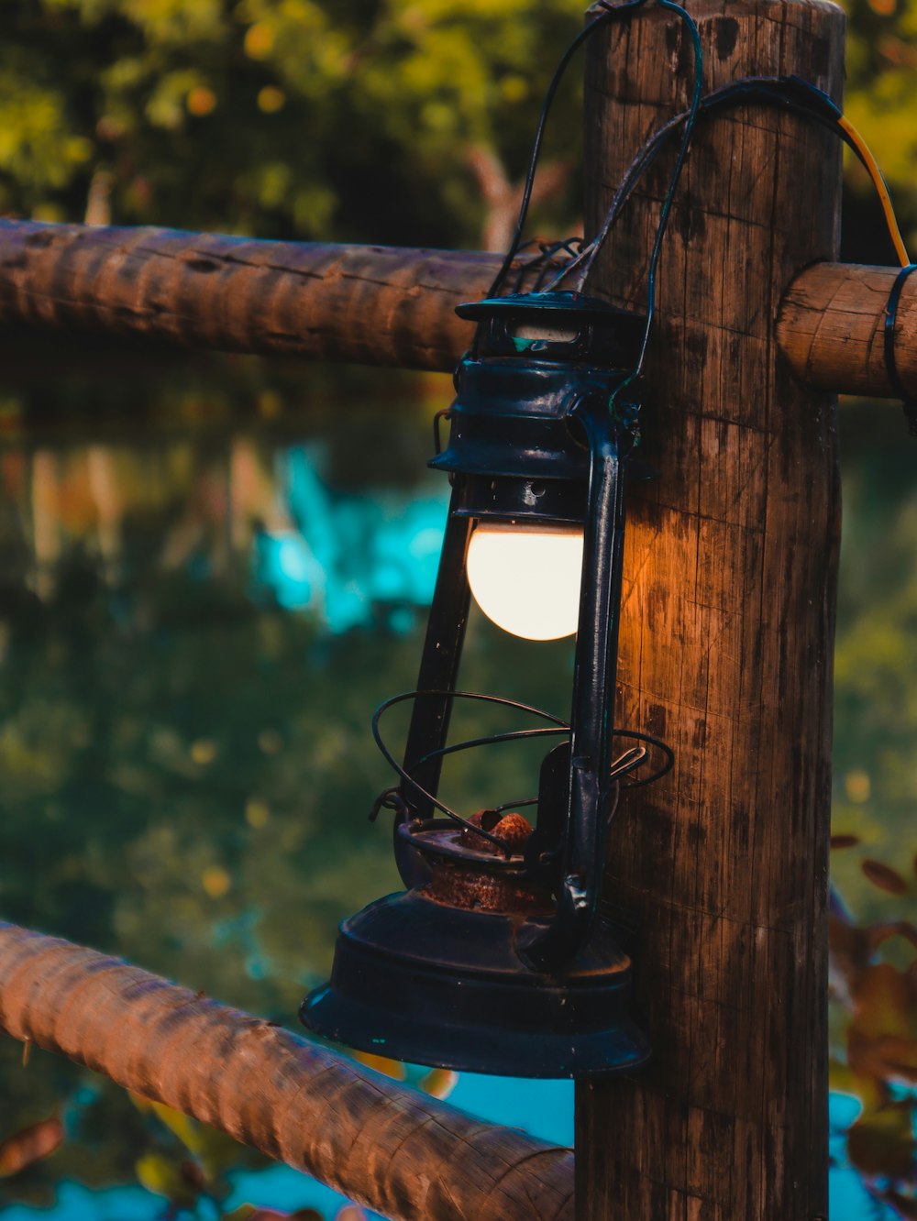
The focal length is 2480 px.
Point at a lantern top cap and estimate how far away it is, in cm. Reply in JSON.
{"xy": [544, 306], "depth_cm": 90.8}
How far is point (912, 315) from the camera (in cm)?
92.7
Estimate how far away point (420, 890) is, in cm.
94.0
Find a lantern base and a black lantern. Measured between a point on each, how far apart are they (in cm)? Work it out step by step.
Lantern base: pixel (474, 995), depth: about 89.5 cm
Black lantern: pixel (503, 872), depth: about 91.1 cm
Offset in the image plane: about 4.4 cm
Depth offset = 91.1 - 89.5 = 1.6 cm
Straight-line distance = sqrt(offset in the image plane^2 + depth offset^2) = sqrt(4.4^2 + 1.6^2) = 4.7 cm
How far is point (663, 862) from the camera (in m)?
0.980
